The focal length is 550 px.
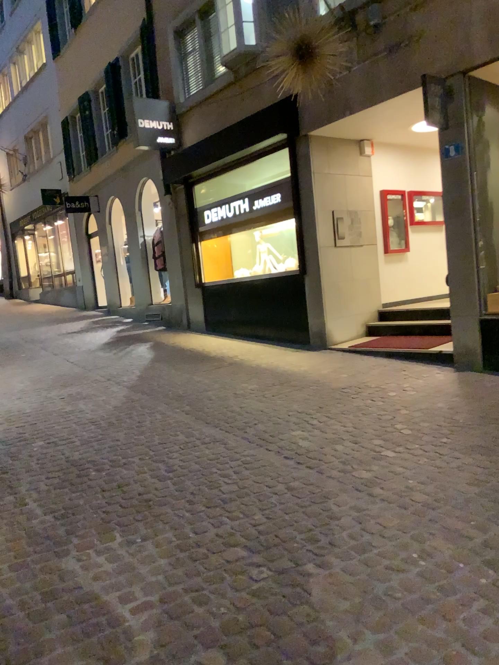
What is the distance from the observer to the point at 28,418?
4.98 m

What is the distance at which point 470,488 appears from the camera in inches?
125

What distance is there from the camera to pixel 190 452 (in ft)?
13.1

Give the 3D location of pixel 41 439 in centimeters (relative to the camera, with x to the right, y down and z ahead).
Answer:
(-166, 91, 440)

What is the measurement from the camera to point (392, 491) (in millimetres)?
3215

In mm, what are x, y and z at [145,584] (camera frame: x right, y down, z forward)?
(-448, 1132, 2395)

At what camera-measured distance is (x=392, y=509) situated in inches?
118

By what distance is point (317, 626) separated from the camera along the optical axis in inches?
82.3

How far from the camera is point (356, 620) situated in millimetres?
2109

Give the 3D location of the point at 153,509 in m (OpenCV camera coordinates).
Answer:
(-0.54, 1.04, 3.12)

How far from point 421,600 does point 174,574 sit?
3.47 feet

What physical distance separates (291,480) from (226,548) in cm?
87

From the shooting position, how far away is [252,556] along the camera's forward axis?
2578 mm

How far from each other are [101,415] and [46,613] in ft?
9.23

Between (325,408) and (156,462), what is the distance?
170 centimetres

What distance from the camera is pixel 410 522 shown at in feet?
9.34
